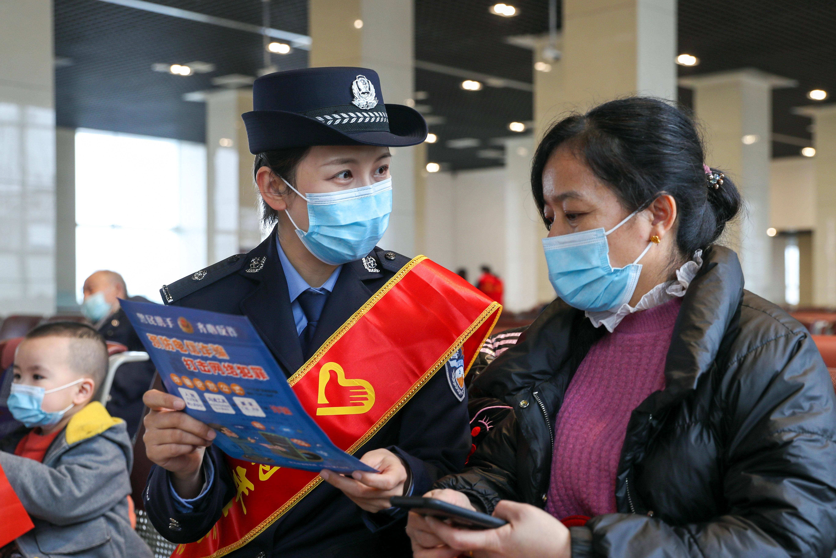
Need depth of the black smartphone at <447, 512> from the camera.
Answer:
1161 mm
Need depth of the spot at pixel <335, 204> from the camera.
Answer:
1431 mm
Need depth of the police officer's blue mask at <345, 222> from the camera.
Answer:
1433 mm
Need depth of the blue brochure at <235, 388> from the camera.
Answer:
1168 mm
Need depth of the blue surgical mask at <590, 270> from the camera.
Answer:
1400 mm
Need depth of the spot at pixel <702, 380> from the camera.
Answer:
1262 mm
